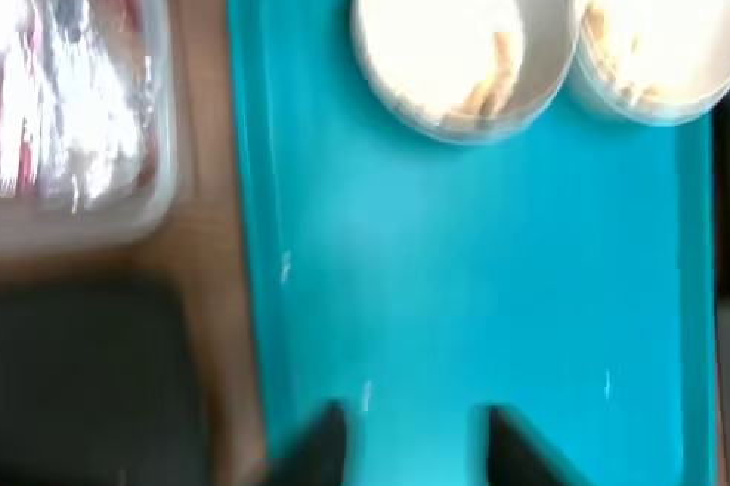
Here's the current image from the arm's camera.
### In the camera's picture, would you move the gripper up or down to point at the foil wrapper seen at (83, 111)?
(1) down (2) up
(2)

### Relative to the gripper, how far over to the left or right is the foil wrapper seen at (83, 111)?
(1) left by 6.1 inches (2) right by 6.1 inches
(1)

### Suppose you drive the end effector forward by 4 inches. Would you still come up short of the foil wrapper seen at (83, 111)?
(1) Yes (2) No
(1)

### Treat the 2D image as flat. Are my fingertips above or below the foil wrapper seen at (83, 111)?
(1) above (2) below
(2)

